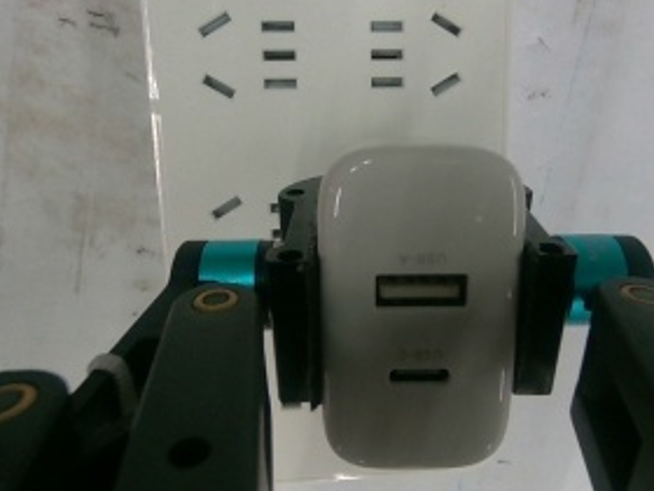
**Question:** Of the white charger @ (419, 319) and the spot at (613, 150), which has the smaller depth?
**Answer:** Measured from the camera, the closer of the white charger @ (419, 319) and the spot at (613, 150) is the white charger @ (419, 319).

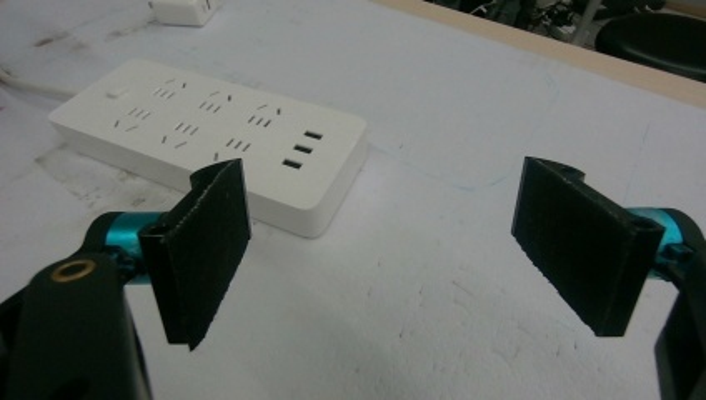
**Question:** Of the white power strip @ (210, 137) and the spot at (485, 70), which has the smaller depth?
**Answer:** Measured from the camera, the closer of the white power strip @ (210, 137) and the spot at (485, 70) is the white power strip @ (210, 137).

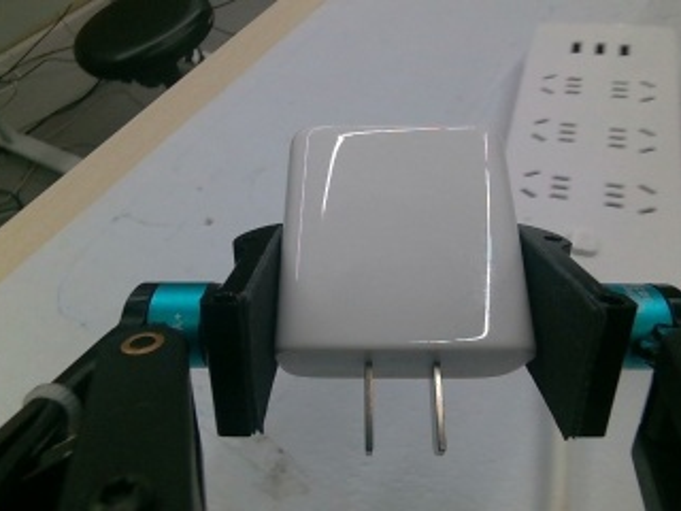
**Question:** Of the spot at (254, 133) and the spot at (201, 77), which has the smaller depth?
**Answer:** Measured from the camera, the closer of the spot at (254, 133) and the spot at (201, 77) is the spot at (254, 133).

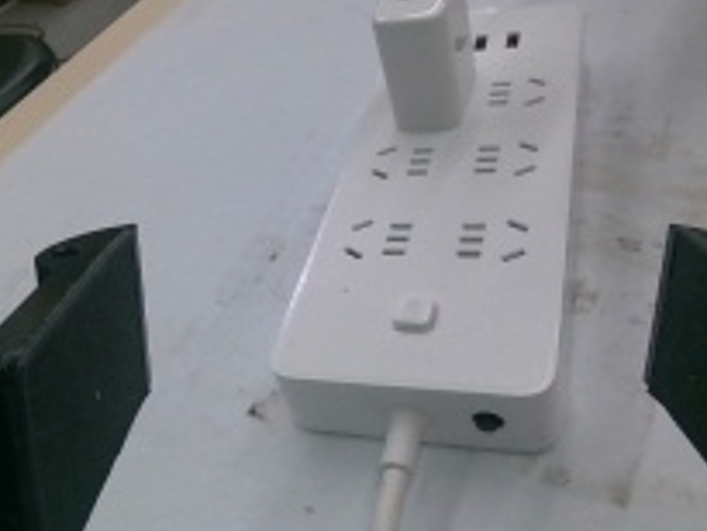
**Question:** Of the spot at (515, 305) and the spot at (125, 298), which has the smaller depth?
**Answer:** Measured from the camera, the closer of the spot at (515, 305) and the spot at (125, 298) is the spot at (125, 298).

